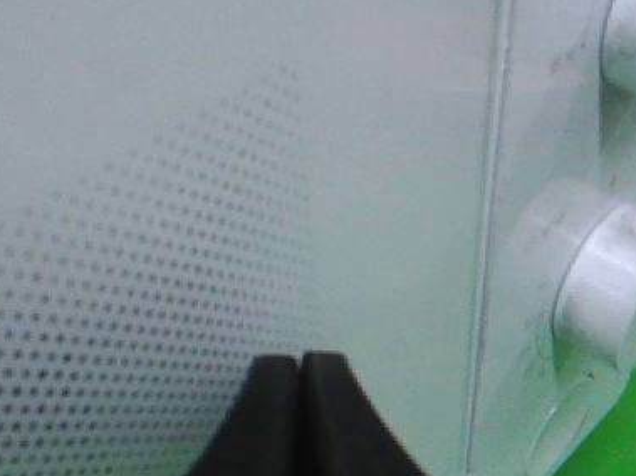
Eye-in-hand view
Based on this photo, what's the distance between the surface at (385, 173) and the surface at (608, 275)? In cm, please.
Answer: 9.1 cm.
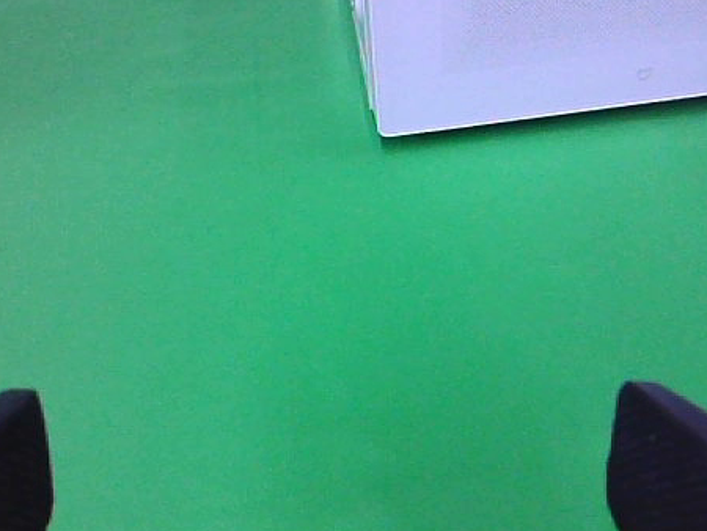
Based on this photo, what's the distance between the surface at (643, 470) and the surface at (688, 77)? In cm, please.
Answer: 47.4 cm.
